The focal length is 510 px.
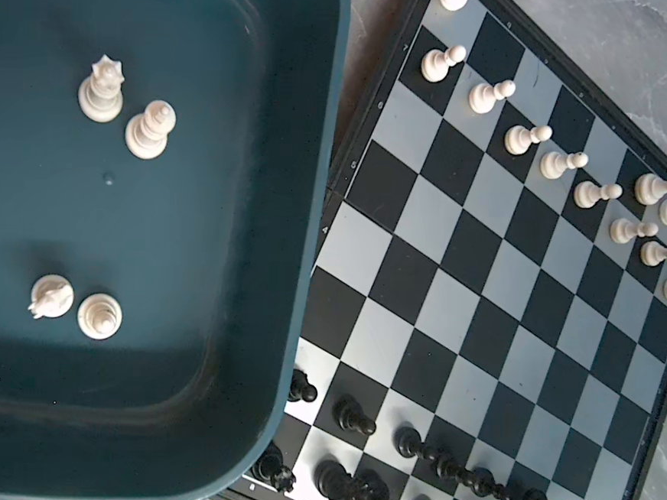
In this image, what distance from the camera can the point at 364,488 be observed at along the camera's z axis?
10.97 inches

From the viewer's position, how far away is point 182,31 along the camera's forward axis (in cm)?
25.5

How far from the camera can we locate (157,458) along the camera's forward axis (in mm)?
212

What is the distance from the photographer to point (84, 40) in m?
0.231

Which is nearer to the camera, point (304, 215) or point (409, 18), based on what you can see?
point (304, 215)

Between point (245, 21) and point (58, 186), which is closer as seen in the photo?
point (58, 186)

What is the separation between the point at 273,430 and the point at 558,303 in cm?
22.9

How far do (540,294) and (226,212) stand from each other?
21.0 centimetres

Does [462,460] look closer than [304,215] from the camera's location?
No

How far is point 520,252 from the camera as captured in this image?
344 mm

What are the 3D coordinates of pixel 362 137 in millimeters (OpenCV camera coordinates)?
(13, -57, 287)

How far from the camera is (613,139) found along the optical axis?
39.0 centimetres

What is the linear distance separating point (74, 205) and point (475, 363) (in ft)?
0.794

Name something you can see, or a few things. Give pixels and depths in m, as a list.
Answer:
- knight (50, 295): 0.211 m
- crowned queen (100, 89): 0.210 m

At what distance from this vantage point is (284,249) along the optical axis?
22.9 cm

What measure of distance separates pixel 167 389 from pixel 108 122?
12.6 centimetres

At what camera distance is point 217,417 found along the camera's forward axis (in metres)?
0.234

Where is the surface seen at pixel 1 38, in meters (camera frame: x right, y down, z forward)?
(-0.149, -0.089, 0.212)
